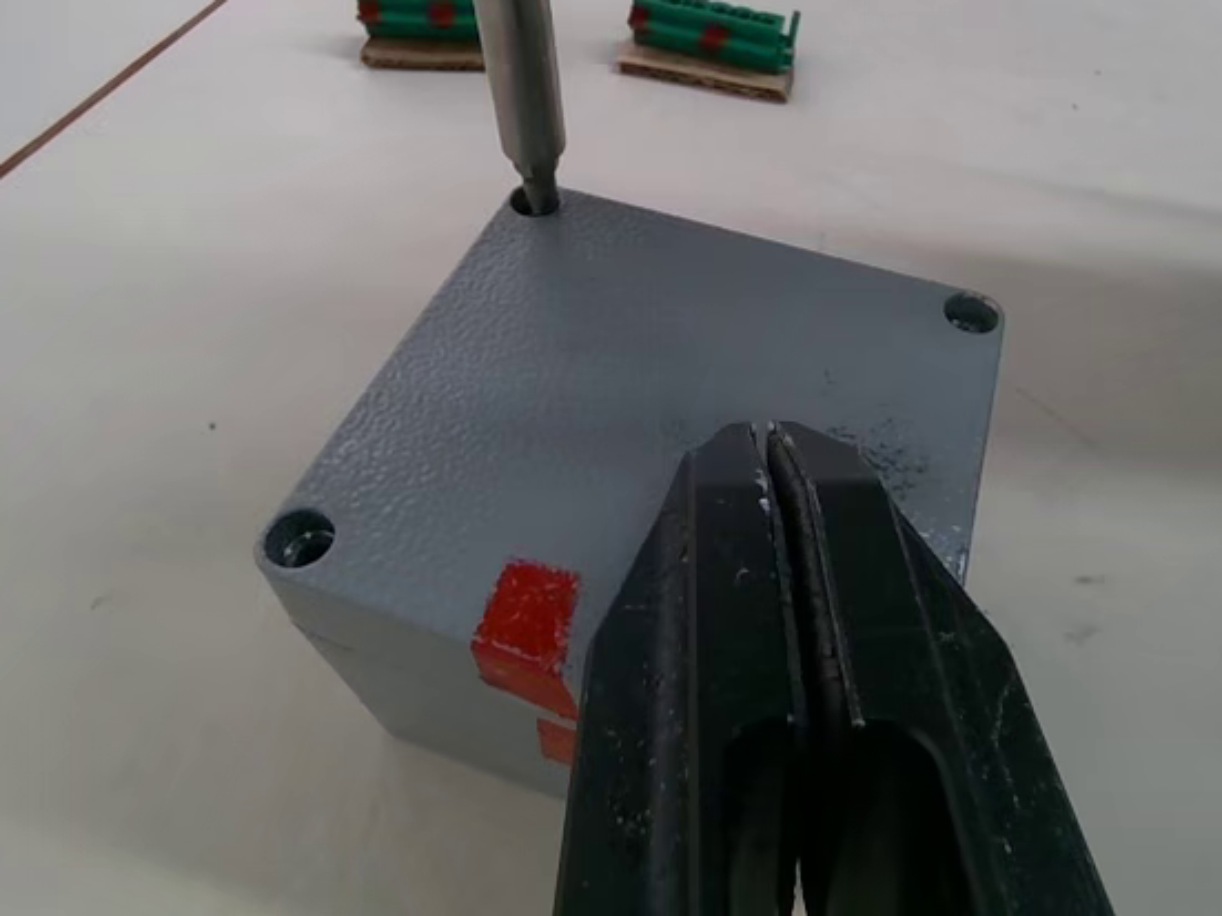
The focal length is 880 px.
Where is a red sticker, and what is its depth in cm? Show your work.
Position in the image: (524, 633)
Opposite edges: (524, 562), (524, 699)
Apparent span = 699 - 562 = 137 px
Actual span ≈ 1.5 cm
Distance from the camera = focal length * actual span / apparent span = 880 * 1.5 / 137 = 9.6 cm
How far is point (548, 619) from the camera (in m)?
0.095
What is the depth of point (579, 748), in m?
0.061
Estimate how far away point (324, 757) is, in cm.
13.5
